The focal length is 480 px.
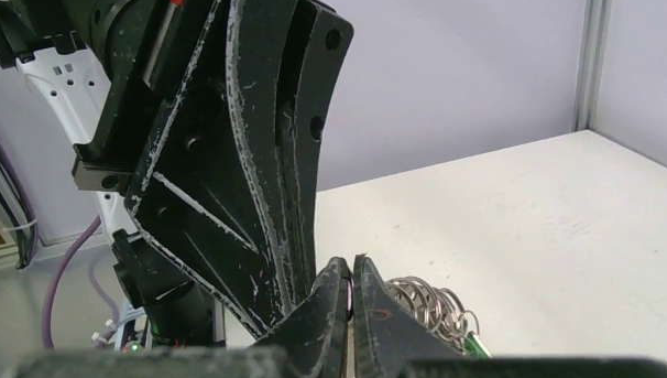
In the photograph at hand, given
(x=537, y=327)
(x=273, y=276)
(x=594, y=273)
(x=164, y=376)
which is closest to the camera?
(x=164, y=376)

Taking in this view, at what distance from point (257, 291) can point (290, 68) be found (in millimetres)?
75

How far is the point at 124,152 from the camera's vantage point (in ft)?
0.547

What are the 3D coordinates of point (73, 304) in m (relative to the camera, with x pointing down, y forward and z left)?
(0.153, 0.636, 0.344)

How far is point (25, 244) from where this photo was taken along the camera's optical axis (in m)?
0.741

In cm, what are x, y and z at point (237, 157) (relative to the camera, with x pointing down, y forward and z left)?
(-1.0, 14.9, 3.0)

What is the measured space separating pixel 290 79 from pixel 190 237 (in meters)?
0.062

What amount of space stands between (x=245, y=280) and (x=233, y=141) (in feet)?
0.141

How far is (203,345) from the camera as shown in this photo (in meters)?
0.522

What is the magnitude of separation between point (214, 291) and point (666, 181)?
767 millimetres

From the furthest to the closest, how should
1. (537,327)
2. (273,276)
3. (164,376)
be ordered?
(537,327)
(273,276)
(164,376)

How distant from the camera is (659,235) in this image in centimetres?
58.3

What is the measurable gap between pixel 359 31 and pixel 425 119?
0.676ft

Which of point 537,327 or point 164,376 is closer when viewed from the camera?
point 164,376

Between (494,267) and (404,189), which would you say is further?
(404,189)

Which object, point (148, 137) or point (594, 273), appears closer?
point (148, 137)

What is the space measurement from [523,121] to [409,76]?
267mm

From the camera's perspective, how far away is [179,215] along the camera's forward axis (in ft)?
0.529

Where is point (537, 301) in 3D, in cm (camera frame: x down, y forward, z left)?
(12.5, 51.4, -22.8)

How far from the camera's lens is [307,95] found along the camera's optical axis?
6.57 inches

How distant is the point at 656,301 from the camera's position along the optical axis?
0.488m

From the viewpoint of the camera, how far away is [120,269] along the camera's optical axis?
1.582ft

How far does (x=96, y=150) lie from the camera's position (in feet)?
0.543
